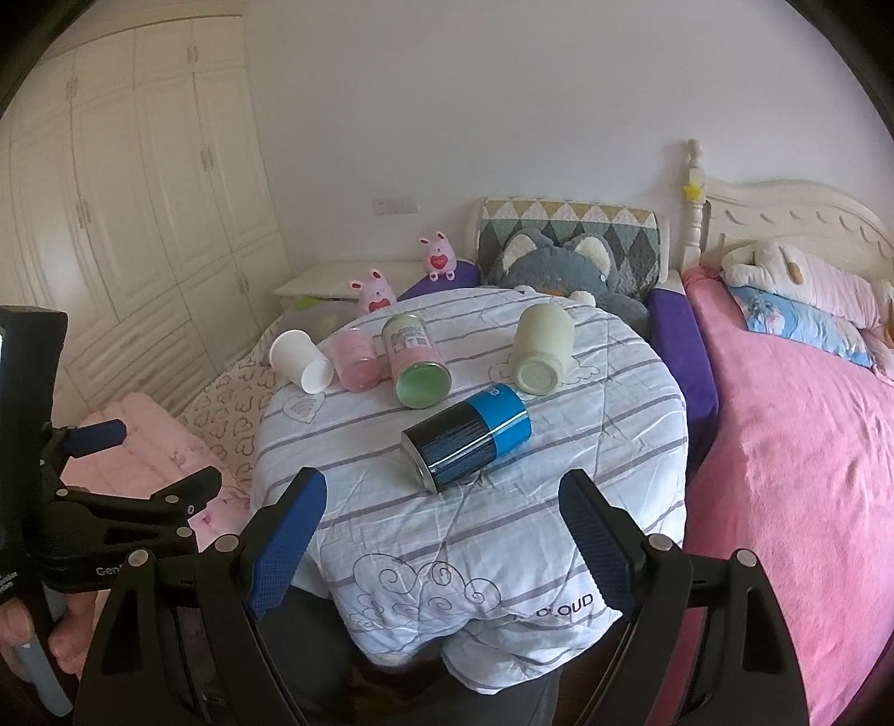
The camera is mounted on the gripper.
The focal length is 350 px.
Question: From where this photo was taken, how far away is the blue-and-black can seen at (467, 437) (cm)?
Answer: 29.1

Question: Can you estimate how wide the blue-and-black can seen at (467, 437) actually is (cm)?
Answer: 6.3

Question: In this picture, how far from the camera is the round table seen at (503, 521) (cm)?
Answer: 27.1

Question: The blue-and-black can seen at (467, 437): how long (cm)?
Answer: 11.4

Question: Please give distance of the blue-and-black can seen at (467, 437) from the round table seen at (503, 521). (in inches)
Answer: 3.1

